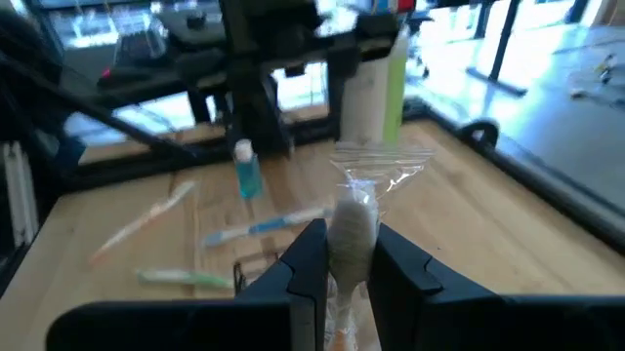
* **closer one (the spot at (247, 172), the spot at (605, 106)):** The spot at (247, 172).
* **the spot at (178, 135)/the spot at (596, 125) closer to camera:** The spot at (178, 135).
* **the spot at (8, 219) depth value:** 464 millimetres.
* **est. distance the spot at (236, 180) to the spot at (178, 135):** 243 millimetres.
* **Euclidean distance the spot at (605, 106) to the spot at (8, 219):** 3392 millimetres.
* **estimated 3D distance, the spot at (276, 194) to the spot at (247, 172):** 61 millimetres.
* **the spot at (276, 194) camera distance:** 512 millimetres.
* **the spot at (236, 180) depth:** 548 millimetres.
